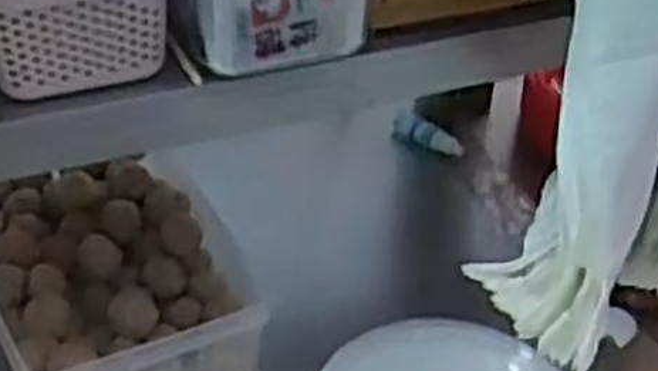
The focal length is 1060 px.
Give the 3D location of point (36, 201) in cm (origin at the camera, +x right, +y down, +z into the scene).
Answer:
(-22.5, 1.2, 79.4)

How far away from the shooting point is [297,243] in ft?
3.515

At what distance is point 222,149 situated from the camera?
1042mm

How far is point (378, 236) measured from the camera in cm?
106.5

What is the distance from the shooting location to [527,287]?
1.930ft

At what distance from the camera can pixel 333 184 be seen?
106.1 centimetres

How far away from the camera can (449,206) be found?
1045 mm

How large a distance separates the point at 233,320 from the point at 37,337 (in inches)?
5.17

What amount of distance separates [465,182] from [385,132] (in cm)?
9.0

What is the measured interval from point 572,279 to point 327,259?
522 millimetres

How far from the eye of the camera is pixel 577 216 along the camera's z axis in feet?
1.803

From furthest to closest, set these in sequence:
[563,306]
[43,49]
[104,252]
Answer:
[104,252] → [563,306] → [43,49]

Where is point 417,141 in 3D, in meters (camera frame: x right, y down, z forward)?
(0.083, -0.042, 1.027)

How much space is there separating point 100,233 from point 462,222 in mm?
399

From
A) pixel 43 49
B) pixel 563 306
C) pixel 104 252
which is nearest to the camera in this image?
pixel 43 49

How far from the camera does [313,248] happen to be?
107.3cm

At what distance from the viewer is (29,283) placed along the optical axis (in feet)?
2.347

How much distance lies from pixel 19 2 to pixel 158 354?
0.270 metres

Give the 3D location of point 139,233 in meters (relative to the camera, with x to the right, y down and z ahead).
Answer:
(-0.141, 0.036, 0.780)

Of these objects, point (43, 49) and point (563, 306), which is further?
point (563, 306)

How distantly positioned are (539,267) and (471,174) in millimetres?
457

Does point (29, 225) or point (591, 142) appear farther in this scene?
point (29, 225)

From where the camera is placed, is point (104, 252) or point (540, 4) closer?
point (540, 4)
